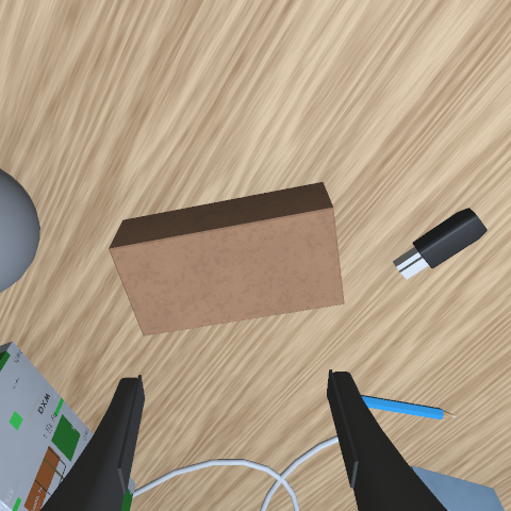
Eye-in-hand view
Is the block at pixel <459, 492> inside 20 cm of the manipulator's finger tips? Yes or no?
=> no
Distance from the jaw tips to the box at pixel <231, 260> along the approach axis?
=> approx. 9.4 cm
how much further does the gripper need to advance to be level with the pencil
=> approx. 12.0 cm
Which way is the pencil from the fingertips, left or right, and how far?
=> 12.5 cm right
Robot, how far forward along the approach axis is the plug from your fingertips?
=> approx. 11.2 cm
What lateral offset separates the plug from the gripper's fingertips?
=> 11.6 cm right
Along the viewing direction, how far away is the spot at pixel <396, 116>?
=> approx. 23.5 cm
